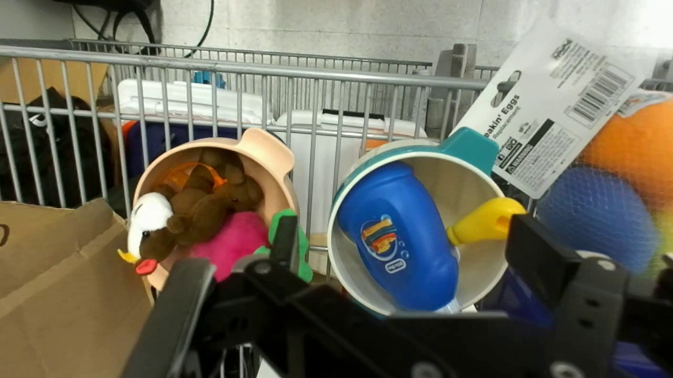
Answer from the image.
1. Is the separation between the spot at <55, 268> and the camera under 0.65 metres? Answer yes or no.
yes
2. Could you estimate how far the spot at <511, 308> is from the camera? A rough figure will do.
0.26 metres
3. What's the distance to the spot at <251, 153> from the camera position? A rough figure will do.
0.25 metres
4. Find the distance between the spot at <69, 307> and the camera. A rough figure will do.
0.28 metres
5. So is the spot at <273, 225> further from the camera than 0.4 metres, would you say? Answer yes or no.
no
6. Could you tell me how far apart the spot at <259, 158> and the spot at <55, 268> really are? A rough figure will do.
0.16 metres
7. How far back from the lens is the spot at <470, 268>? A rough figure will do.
0.27 metres
